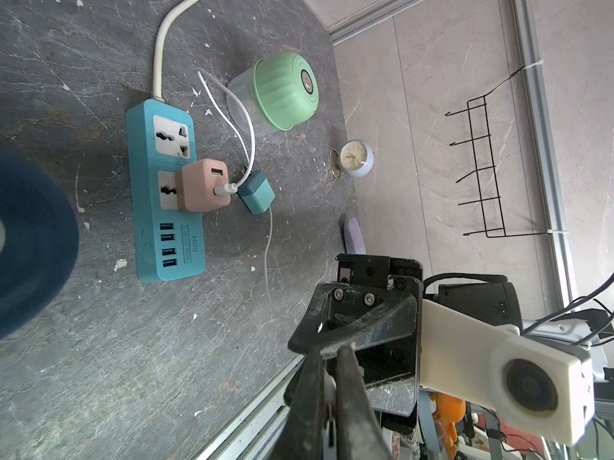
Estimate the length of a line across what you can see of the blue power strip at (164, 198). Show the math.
Physical size ≈ 15.6 cm
Edge pixels: (156, 101), (172, 279)
Size in pixels = sqrt((172 - 156)^2 + (279 - 101)^2) = 179 px
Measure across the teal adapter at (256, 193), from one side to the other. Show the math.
Physical size ≈ 4.3 cm
Edge pixels: (244, 202), (269, 184)
Size in pixels = sqrt((269 - 244)^2 + (202 - 184)^2) = 31 px
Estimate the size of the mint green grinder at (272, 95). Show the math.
Physical size ≈ 10.2 cm
Edge pixels: (247, 110), (313, 73)
Size in pixels = sqrt((313 - 247)^2 + (110 - 73)^2) = 76 px
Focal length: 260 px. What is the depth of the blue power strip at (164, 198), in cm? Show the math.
Distance = focal length * physical size / size in pixels = 260 * 15.6 / 179 = 22.7 cm
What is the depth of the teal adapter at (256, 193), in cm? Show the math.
Distance = focal length * physical size / size in pixels = 260 * 4.3 / 31 = 36.1 cm
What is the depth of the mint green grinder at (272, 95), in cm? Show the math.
Distance = focal length * physical size / size in pixels = 260 * 10.2 / 76 = 34.9 cm
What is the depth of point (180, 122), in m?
0.26
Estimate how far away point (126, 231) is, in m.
0.23
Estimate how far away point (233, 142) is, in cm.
36.2
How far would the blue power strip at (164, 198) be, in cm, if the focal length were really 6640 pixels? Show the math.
Distance = focal length * physical size / size in pixels = 6640 * 15.6 / 179 = 578.7 cm
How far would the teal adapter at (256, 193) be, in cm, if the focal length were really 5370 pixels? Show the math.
Distance = focal length * physical size / size in pixels = 5370 * 4.3 / 31 = 744.9 cm
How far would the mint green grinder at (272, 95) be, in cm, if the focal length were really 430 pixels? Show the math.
Distance = focal length * physical size / size in pixels = 430 * 10.2 / 76 = 57.7 cm
